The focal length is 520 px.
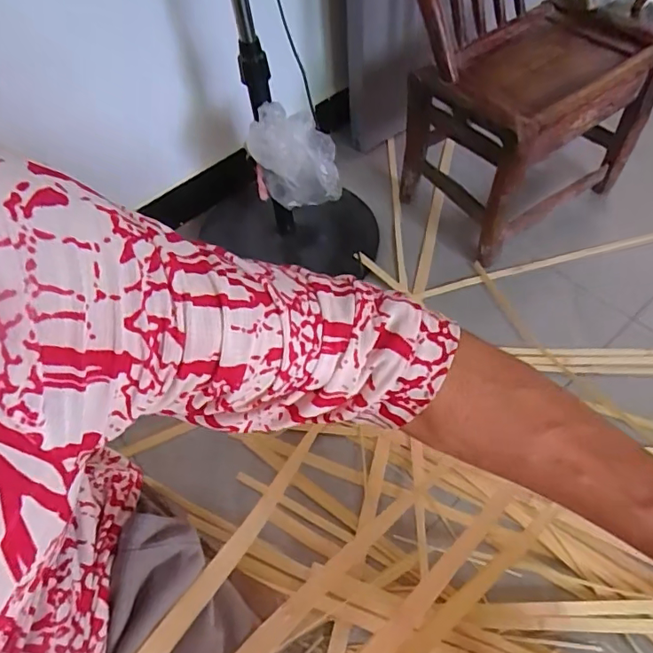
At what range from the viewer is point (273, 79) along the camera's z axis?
0.840 metres

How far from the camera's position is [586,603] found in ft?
2.255

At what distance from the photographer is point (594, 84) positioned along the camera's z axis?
849mm

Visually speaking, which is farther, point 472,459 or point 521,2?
point 521,2

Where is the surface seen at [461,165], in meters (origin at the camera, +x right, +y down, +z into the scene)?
(0.273, -0.325, 1.043)

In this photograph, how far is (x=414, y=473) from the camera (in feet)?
2.673

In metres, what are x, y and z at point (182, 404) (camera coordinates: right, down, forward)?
(-0.065, 0.035, 0.232)

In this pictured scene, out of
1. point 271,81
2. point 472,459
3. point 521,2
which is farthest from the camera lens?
point 521,2

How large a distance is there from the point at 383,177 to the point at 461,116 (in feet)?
1.130

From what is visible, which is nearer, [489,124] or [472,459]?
[472,459]

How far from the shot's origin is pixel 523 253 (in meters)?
1.033

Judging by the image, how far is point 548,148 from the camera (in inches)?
33.92

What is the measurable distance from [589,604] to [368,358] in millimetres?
628

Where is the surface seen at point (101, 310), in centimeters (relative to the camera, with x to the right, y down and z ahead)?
(-8.3, -0.6, 18.7)

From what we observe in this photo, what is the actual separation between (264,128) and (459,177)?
46.2 cm

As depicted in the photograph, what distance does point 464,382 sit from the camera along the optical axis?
26.8 cm

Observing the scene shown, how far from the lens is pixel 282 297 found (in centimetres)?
24.4

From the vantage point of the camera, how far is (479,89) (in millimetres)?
922

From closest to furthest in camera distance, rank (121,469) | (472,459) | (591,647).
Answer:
(472,459) → (121,469) → (591,647)

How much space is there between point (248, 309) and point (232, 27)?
2.317ft

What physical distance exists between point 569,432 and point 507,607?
0.535 m

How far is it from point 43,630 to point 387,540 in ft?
1.797

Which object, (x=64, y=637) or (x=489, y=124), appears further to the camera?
(x=489, y=124)
